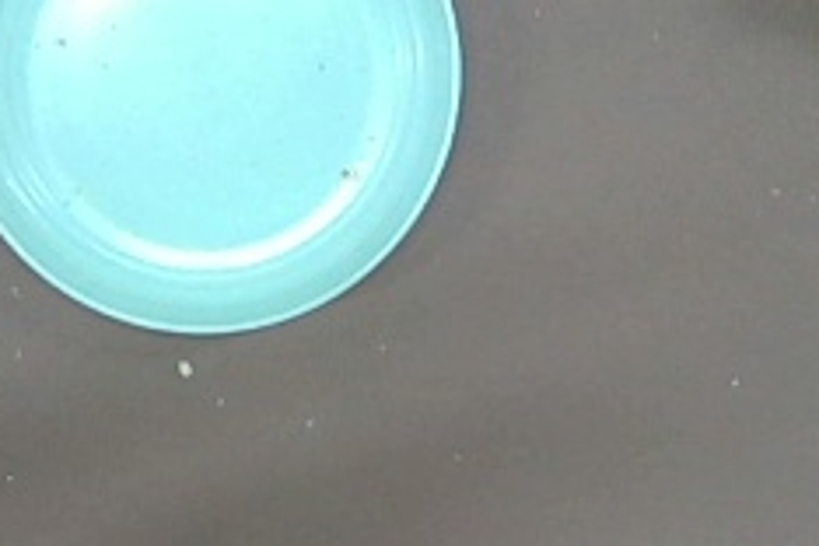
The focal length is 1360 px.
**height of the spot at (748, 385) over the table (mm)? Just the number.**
0

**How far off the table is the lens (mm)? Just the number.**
553

